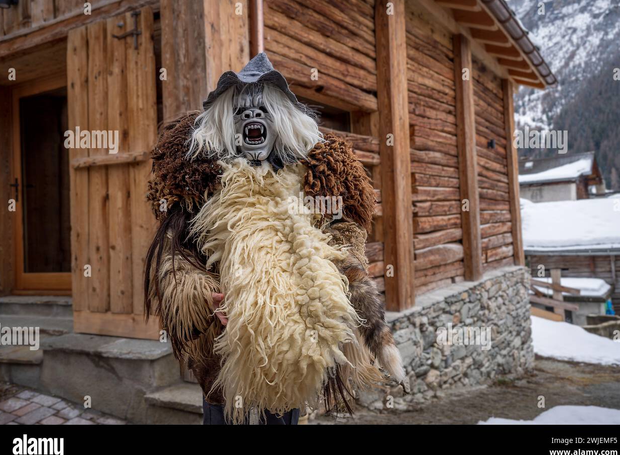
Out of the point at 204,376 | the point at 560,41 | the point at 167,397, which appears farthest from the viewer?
the point at 560,41

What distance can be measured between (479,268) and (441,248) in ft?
3.60

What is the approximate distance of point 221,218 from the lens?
4.86 feet

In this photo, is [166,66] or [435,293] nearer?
[166,66]

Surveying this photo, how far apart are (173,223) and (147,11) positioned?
7.53 feet

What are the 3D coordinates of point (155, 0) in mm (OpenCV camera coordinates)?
(-1182, -1739, 2991)

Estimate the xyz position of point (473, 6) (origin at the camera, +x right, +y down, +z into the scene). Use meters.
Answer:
(2.25, -3.04, 5.33)

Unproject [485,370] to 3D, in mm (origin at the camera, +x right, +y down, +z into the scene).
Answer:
(2766, 2262, 6075)

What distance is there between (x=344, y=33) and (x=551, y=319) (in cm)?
1097

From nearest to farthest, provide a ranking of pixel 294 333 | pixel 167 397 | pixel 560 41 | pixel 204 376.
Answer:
pixel 294 333, pixel 204 376, pixel 167 397, pixel 560 41

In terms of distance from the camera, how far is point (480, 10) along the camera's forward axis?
17.6ft

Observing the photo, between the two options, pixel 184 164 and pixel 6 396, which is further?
pixel 6 396

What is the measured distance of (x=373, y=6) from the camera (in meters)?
4.43

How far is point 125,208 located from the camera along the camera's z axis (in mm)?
3084

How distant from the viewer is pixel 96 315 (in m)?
3.22

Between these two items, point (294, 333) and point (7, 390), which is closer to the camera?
point (294, 333)

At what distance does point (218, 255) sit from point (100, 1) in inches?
120

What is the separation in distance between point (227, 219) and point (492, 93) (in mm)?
8163

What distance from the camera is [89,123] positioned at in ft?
10.8

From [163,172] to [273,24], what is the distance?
7.30 feet

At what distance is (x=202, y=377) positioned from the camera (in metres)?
1.56

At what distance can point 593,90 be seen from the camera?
614 centimetres

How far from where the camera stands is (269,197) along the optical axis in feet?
5.01
